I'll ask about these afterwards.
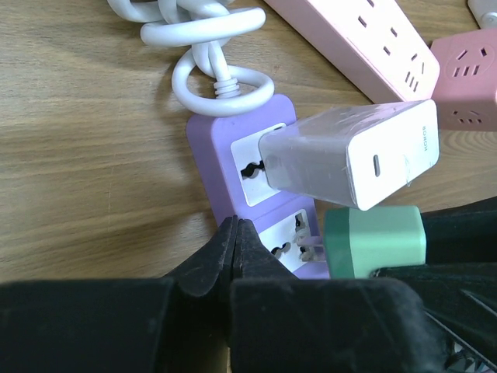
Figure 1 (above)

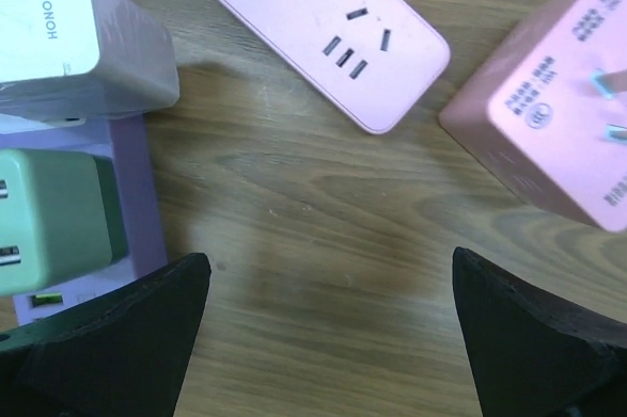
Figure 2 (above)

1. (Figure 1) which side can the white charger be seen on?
right
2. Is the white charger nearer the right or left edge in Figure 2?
left
